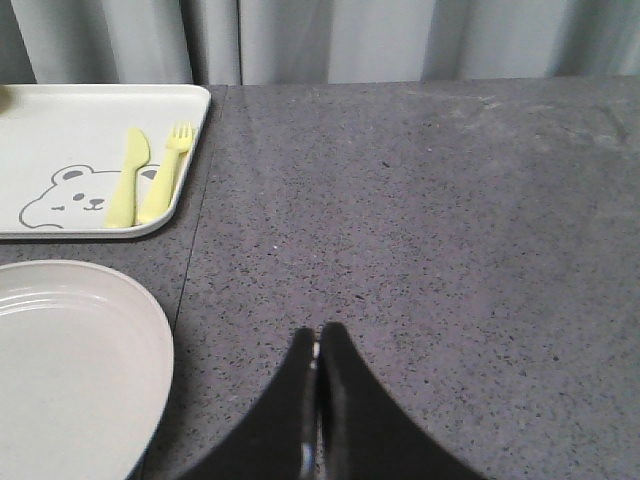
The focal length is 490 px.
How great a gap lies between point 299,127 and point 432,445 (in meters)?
0.486

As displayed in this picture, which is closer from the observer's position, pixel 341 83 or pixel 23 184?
pixel 23 184

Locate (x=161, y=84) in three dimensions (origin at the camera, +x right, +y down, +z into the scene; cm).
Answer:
(-19.2, -17.8, 61.3)

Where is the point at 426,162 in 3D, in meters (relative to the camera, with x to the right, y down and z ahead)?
(0.106, -0.064, 0.479)

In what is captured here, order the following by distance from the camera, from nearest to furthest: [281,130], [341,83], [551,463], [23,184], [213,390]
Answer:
[551,463] → [213,390] → [23,184] → [281,130] → [341,83]

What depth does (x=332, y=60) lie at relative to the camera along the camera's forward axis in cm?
62.9

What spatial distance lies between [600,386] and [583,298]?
7.2cm

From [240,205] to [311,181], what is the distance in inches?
2.81

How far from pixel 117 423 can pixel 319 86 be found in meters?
0.458

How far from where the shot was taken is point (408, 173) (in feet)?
1.524

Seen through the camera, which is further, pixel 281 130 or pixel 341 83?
pixel 341 83

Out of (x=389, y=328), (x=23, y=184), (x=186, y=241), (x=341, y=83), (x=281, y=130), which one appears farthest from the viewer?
(x=341, y=83)

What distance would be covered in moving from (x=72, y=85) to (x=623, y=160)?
1.949ft

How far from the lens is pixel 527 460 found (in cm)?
25.6

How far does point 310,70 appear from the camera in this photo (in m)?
0.634

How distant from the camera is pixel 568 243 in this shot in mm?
387

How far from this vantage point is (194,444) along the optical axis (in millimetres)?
264

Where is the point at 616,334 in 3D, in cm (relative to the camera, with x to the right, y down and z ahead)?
(19.2, 6.8, 31.9)

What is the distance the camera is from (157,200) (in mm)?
410

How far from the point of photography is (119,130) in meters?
0.515

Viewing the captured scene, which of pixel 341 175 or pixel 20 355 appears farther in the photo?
pixel 341 175

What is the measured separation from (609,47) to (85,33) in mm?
659

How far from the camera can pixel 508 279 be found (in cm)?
35.7
